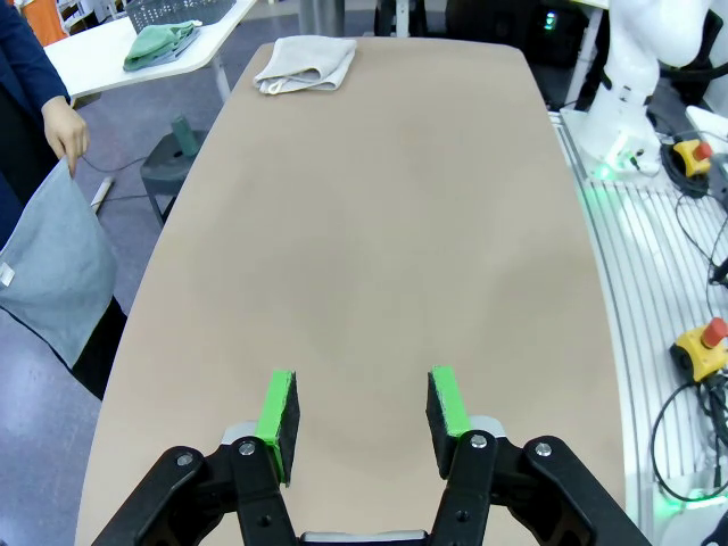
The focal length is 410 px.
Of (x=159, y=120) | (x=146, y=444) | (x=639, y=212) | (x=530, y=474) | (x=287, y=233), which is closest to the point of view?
(x=530, y=474)

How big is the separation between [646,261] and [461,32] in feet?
5.264

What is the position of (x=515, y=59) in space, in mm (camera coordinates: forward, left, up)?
(759, -330, 476)

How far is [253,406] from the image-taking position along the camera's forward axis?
0.410 metres

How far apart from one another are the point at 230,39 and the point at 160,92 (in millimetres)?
797

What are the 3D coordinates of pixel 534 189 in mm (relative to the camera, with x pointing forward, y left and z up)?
(554, -248, 132)

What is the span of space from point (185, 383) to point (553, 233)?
0.494 m

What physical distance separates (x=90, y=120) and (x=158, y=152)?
1694mm

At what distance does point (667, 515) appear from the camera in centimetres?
40.4

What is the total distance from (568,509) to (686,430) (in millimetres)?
638

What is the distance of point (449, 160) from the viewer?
0.589m

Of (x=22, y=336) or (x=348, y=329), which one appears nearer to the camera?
(x=348, y=329)

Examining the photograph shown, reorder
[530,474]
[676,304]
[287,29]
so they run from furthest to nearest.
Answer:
[287,29] > [676,304] > [530,474]

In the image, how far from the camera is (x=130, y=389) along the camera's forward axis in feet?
1.385

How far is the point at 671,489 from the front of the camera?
1.385 feet

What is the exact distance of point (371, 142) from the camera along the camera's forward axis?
0.617m

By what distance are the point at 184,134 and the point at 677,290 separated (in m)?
1.466

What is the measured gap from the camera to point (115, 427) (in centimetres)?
39.7

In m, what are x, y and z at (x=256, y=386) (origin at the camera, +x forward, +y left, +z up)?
(0.422, 0.114, -0.113)

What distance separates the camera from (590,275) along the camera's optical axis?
47.1 centimetres

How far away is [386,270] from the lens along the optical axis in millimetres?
491

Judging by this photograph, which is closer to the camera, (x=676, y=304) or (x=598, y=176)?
(x=676, y=304)

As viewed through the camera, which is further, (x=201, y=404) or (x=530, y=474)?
(x=201, y=404)
